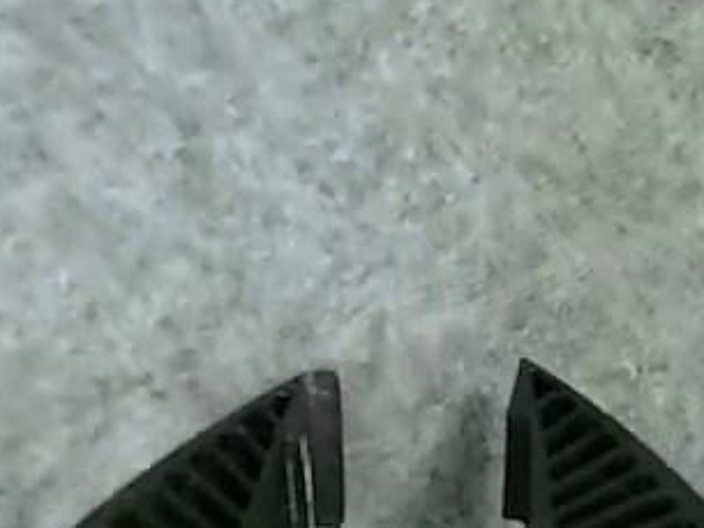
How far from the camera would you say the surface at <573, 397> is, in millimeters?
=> roughly 117 millimeters
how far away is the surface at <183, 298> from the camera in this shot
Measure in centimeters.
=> roughly 11.3 centimeters
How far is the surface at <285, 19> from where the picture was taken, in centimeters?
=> roughly 11.2 centimeters
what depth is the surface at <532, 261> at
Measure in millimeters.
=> roughly 129 millimeters
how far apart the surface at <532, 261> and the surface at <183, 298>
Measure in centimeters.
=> roughly 4.4 centimeters
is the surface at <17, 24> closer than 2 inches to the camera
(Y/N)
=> N
